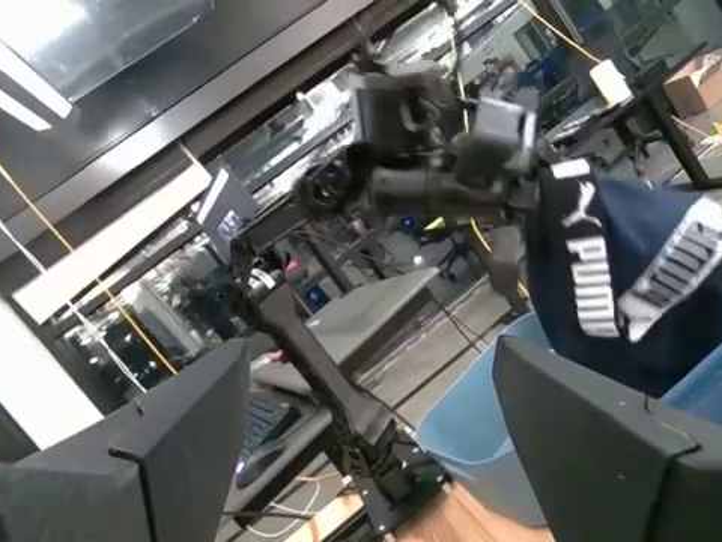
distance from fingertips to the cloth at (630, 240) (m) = 0.337
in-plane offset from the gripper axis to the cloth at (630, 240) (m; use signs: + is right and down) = [0.213, 0.052]
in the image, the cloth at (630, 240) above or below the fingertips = above
